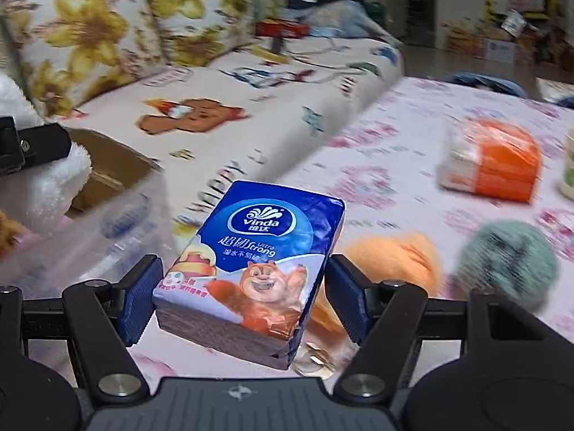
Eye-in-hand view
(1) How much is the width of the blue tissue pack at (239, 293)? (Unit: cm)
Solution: 3.7 centimetres
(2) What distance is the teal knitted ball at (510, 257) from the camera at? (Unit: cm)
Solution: 26.3 centimetres
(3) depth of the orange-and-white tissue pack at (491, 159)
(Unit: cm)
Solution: 39.9 centimetres
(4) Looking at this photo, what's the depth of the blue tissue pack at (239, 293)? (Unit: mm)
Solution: 101 millimetres
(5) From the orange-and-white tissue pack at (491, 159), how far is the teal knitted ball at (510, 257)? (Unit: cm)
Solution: 17.2 centimetres
